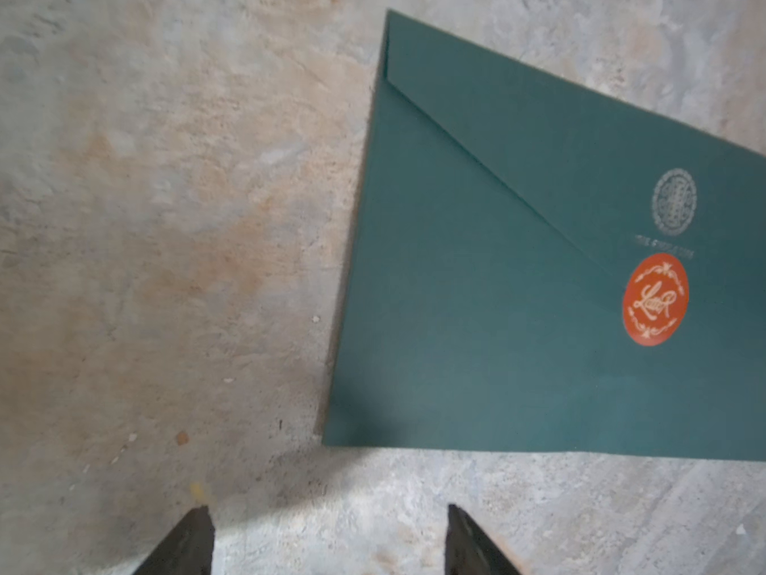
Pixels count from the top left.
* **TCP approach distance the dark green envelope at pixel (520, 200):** 5.3 centimetres.
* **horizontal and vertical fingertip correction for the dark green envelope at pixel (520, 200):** 5.7 centimetres to the right, then 6.2 centimetres up.
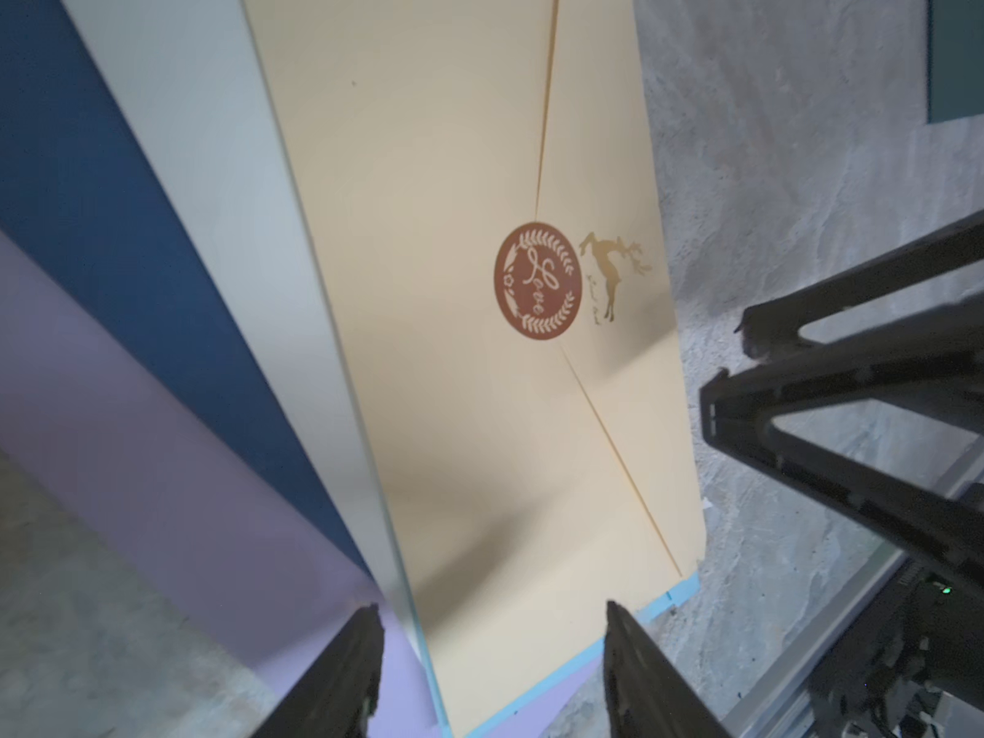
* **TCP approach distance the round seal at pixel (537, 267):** 6.3 centimetres.
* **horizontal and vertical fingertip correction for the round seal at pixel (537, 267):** 1.2 centimetres to the right, then 6.1 centimetres up.
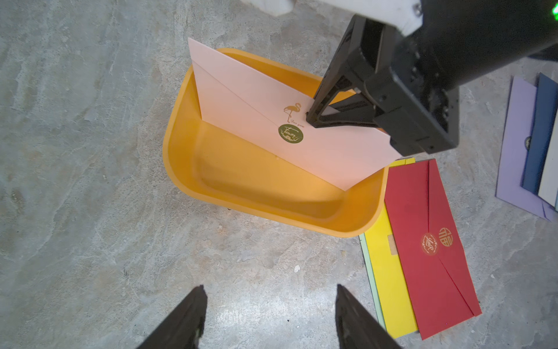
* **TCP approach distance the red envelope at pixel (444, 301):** 11.2 centimetres.
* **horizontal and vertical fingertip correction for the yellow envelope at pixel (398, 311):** 17.4 centimetres to the right, then 18.2 centimetres down.
